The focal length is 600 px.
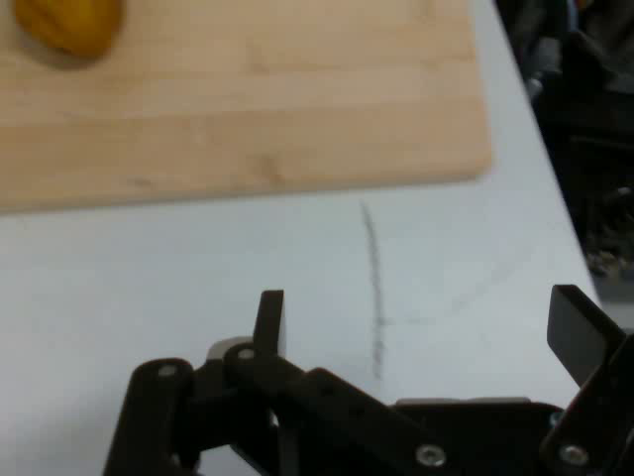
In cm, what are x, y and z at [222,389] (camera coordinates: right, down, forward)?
(-2.1, 3.4, 13.3)

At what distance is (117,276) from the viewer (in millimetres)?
326

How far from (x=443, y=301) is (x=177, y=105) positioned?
0.189 metres

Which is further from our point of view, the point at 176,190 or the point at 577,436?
the point at 176,190

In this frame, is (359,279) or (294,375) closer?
(294,375)

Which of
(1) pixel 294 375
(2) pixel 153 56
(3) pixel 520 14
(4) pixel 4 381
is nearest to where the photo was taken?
(1) pixel 294 375

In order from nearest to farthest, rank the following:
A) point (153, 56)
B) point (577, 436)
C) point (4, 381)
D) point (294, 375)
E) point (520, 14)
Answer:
point (577, 436)
point (294, 375)
point (4, 381)
point (153, 56)
point (520, 14)

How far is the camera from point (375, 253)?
0.337m

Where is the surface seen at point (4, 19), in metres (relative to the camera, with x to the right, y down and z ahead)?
(-0.186, -0.129, 0.358)

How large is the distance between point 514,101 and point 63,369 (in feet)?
0.978

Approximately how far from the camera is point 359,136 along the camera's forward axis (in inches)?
13.84

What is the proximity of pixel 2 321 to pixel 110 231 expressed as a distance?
0.071 meters

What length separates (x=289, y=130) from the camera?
350 mm

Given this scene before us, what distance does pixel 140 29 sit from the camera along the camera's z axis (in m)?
0.360

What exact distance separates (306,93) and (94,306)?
0.557ft

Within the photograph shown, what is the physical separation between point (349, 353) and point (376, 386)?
0.022 m

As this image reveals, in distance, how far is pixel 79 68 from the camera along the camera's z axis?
35.2cm

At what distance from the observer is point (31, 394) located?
307 mm

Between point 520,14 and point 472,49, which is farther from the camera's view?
point 520,14

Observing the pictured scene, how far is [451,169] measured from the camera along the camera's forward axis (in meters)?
0.350

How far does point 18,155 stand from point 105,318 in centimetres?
10.6

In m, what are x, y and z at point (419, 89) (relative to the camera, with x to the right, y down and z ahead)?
(0.061, -0.089, 0.361)

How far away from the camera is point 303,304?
0.327 m
